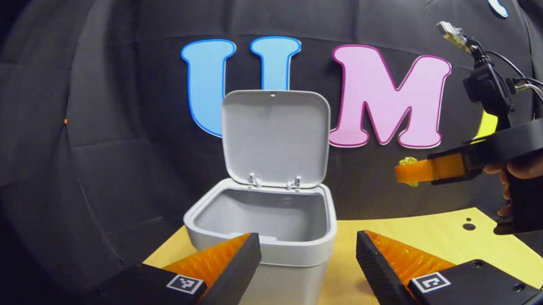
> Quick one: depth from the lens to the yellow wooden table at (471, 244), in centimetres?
It's 42 cm away.
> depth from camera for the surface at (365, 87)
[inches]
Depth: 19 in.
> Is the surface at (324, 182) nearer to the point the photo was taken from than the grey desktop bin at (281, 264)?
No.
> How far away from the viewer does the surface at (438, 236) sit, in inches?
Estimated at 20 in.
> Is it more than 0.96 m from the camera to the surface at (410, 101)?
No.
